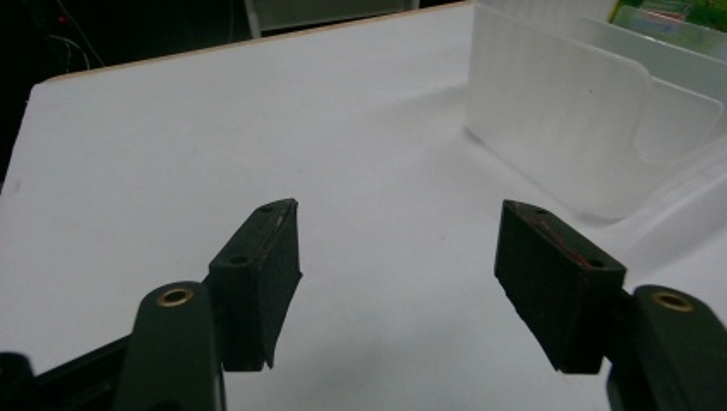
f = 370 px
**How far back from the lens is pixel <330, 134>? A rough figure will do.**
29 centimetres.

**Can you measure pixel <486, 372> to pixel <57, 62>? A rough figure will do.**
182 centimetres.

**Which sits in front relative to the camera, pixel <496, 177> or pixel <631, 338>?**
Pixel <631, 338>.

**Looking at this photo, is pixel <57, 62> farther from the camera than pixel <486, 372>? (Y/N)**
Y.

**distance pixel <631, 338> and pixel <496, 177>
A rough figure will do.**
20 centimetres.

**What's the camera depth reading for pixel <508, 168>? A rough figure will do.**
26 centimetres.

**Is pixel <619, 31> in excess of 49 centimetres from the lens? (Y/N)**
N.

**How far is it from pixel <508, 168> over to pixel <330, 134>? A rough figure will do.**
13 centimetres.

